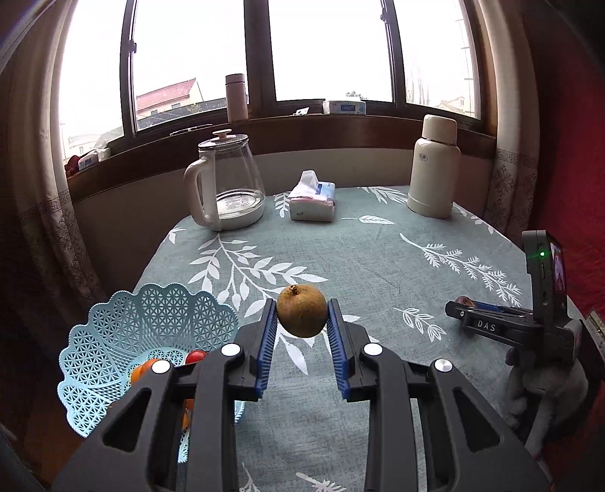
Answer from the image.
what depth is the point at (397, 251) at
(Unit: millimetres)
386
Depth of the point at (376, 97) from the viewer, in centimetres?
77.4
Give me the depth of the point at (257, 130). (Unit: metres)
0.643
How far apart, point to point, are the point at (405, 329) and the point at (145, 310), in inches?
12.7
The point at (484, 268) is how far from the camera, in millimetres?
327
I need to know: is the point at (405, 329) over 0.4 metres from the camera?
no
